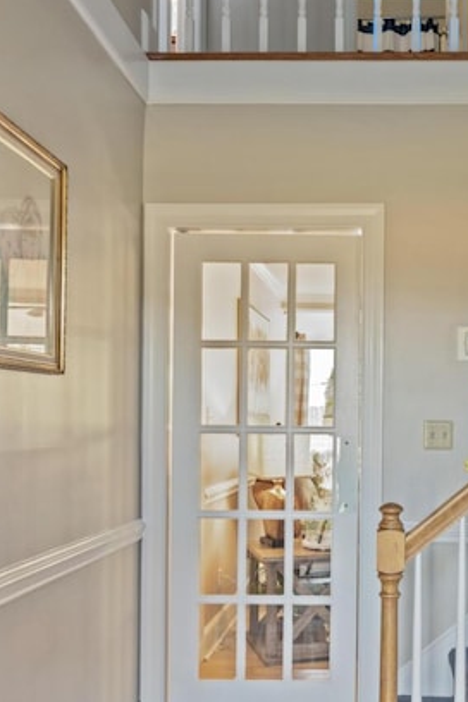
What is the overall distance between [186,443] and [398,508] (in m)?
1.44

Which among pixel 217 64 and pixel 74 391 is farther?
pixel 217 64

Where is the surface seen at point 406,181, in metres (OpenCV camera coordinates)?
(0.68, -0.66, 3.33)

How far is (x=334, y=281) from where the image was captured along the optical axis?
342 cm

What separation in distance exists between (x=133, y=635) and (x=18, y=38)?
6.87 feet

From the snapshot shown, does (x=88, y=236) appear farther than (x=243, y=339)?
No

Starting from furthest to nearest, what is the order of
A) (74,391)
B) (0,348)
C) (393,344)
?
1. (393,344)
2. (74,391)
3. (0,348)

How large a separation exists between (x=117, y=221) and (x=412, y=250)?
1114mm

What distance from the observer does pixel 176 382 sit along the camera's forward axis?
347cm

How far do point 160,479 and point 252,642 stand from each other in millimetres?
751

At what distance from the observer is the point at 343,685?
3.26 meters

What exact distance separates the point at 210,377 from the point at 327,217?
0.78m

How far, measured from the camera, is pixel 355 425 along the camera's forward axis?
10.9 ft

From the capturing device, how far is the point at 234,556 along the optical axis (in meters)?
3.38

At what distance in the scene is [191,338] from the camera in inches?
137

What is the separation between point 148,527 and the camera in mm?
3344

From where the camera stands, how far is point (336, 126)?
339 centimetres

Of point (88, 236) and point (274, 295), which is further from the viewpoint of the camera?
point (274, 295)

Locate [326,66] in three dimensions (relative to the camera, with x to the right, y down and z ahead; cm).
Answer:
(37, -109, 337)

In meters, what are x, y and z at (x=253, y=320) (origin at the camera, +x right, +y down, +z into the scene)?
(0.09, -0.11, 3.45)

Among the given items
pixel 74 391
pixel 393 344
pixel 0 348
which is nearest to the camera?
pixel 0 348

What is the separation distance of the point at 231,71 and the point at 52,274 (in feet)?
4.54

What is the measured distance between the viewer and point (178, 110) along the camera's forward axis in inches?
138
